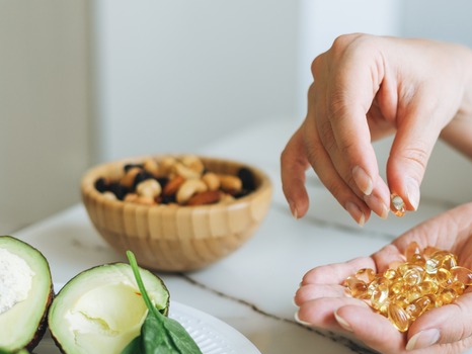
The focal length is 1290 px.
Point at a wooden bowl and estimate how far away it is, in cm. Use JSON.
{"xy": [174, 220], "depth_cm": 85.7}
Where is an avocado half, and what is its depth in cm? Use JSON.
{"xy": [102, 313], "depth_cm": 72.5}
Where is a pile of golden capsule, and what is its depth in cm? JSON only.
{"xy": [411, 284], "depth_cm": 78.6}
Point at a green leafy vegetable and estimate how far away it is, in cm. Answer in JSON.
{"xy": [171, 346], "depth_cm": 69.2}
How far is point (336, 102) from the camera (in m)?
0.795
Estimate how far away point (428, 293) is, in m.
0.779
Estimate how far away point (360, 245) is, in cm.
99.3
